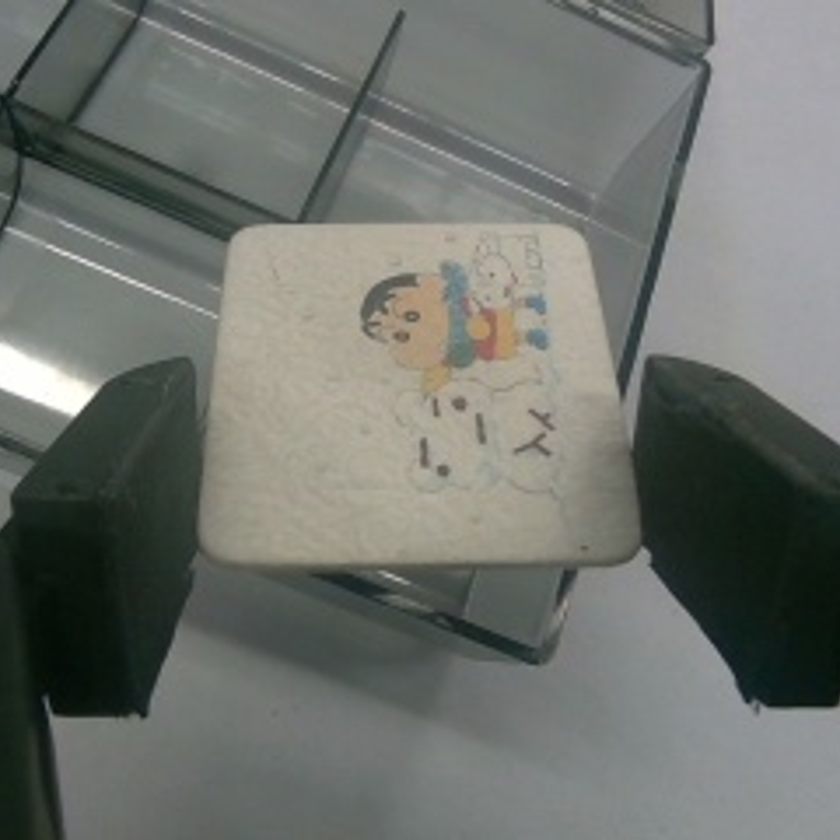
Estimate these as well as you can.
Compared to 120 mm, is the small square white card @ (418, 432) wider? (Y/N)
N

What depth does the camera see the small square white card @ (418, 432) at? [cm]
9.2 cm

